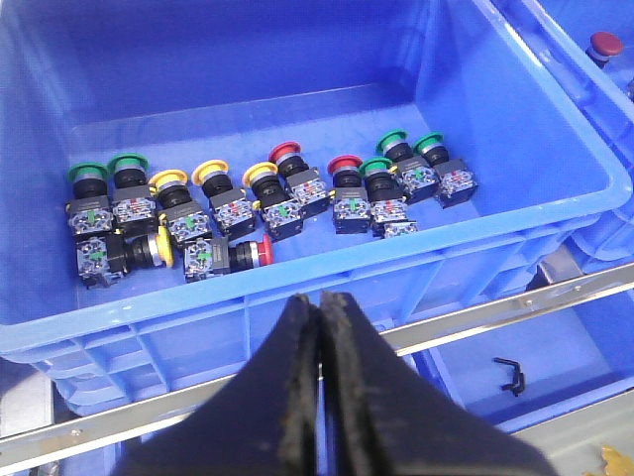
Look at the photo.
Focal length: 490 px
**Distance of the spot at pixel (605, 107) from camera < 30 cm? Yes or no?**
No

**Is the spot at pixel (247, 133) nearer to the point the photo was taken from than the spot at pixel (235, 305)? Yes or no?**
No

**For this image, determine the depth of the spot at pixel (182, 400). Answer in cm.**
Approximately 37.3 cm

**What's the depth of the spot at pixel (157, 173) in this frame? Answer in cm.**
Approximately 50.3 cm

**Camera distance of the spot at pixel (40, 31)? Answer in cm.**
Approximately 42.8 cm

